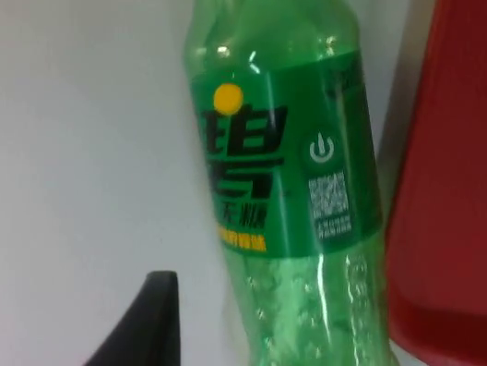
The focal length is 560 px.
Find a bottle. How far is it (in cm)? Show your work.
Location: (272, 52)
Endpoints: (205, 155), (370, 134)
Span in pixels = √((370 − 205)² + (155 − 134)²) = 166 px
Physical span ≈ 5.6 cm
Depth = focal length × physical span ÷ span in pixels = 560 × 5.6 ÷ 166 = 18.9 cm
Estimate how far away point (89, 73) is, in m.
0.228
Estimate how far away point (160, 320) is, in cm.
9.3
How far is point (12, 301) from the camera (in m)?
0.244
